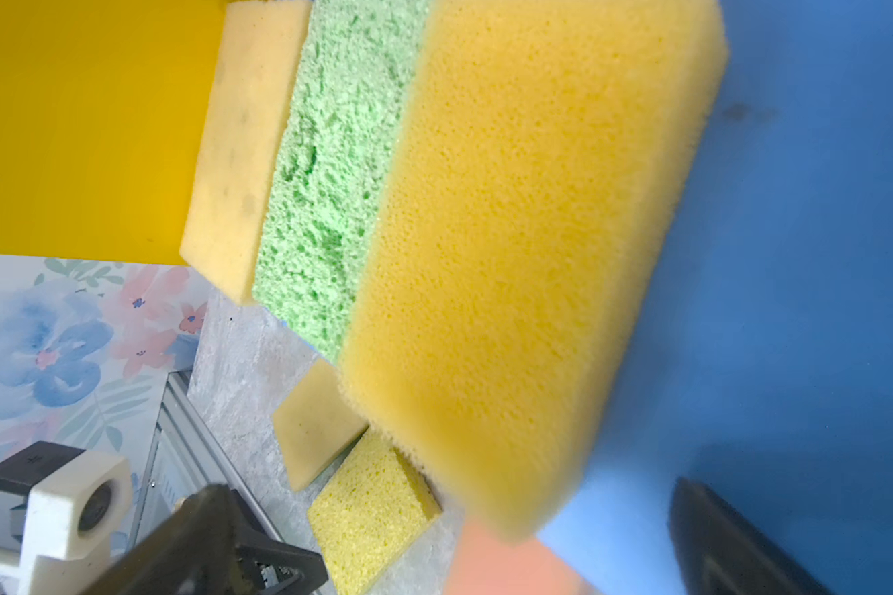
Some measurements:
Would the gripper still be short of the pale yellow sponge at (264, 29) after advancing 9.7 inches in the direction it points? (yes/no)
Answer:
No
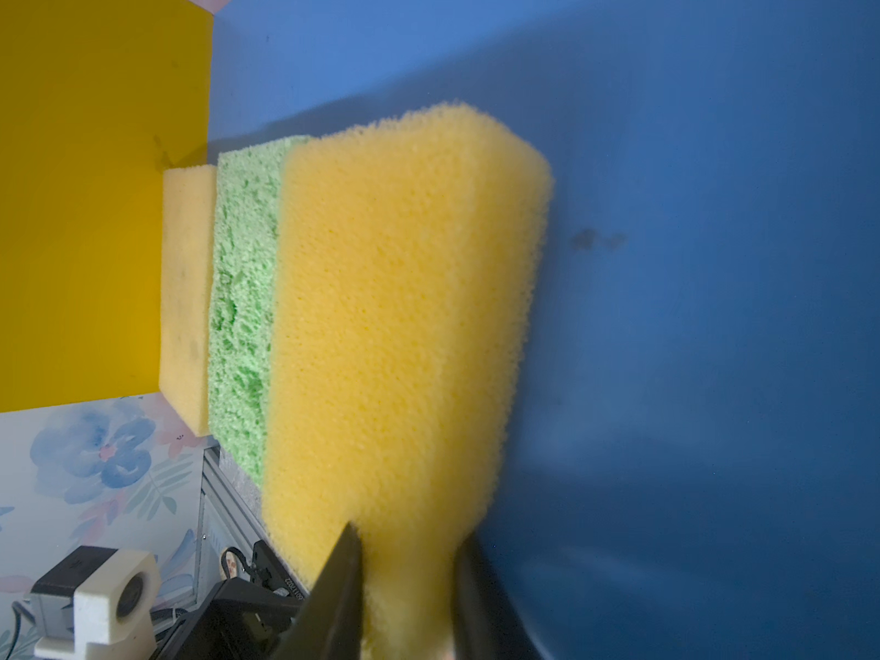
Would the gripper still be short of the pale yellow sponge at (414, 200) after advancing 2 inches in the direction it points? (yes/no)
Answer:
No
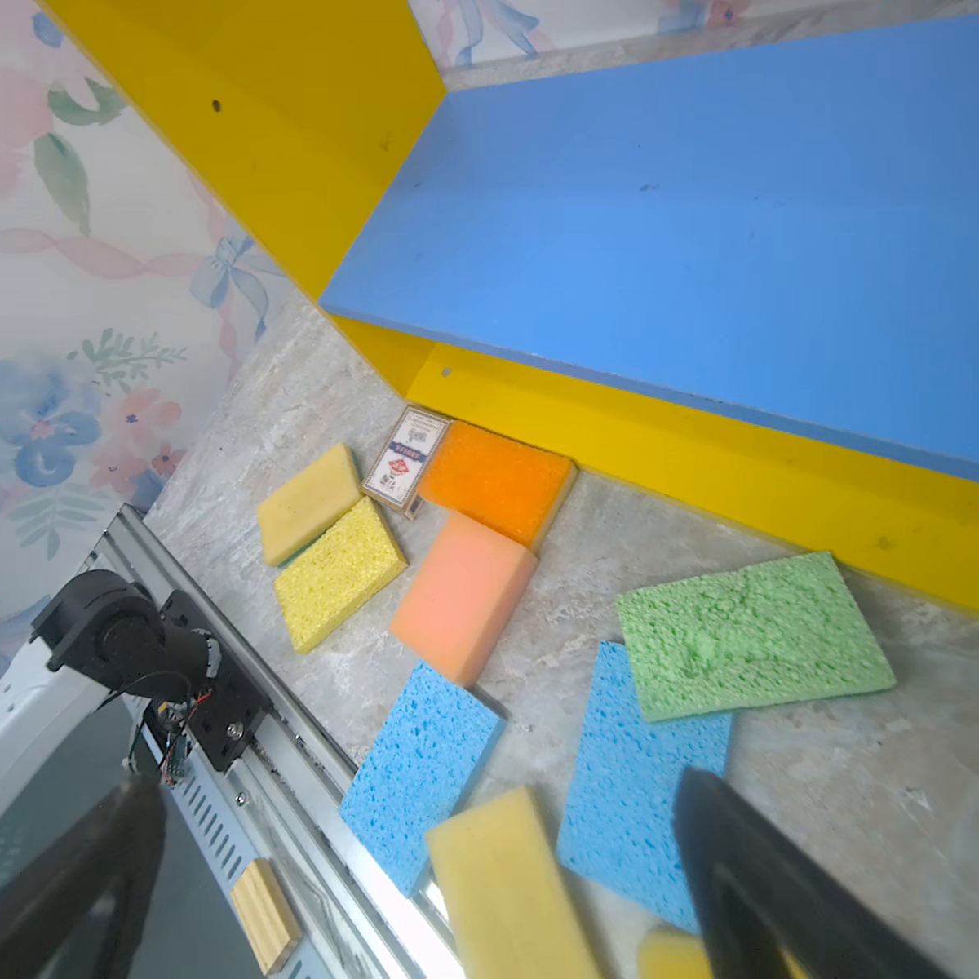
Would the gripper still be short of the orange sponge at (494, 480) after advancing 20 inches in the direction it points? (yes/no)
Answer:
No
